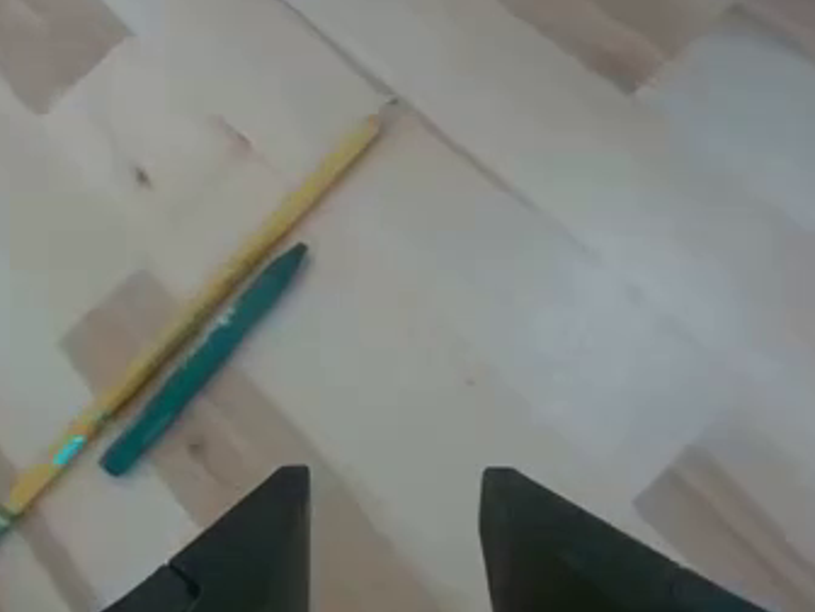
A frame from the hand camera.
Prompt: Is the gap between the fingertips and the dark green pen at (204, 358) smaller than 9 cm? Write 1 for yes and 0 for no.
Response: 0

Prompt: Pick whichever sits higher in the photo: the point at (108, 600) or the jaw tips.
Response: the jaw tips

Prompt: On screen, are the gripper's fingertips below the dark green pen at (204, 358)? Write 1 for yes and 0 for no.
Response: 1

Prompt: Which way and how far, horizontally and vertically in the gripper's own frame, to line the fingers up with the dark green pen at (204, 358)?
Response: 4.6 cm to the left, then 2.6 cm down

